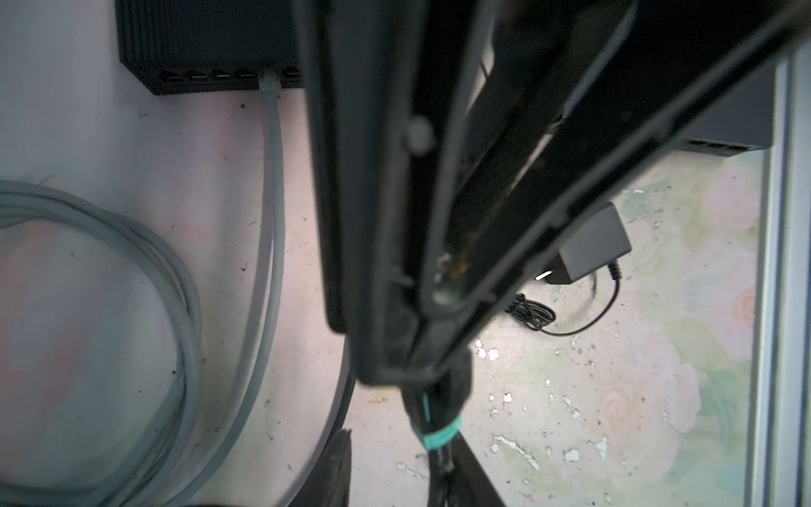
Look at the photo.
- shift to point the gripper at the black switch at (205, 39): Left 10.8 cm, up 12.9 cm.
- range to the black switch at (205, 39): 16.7 cm.
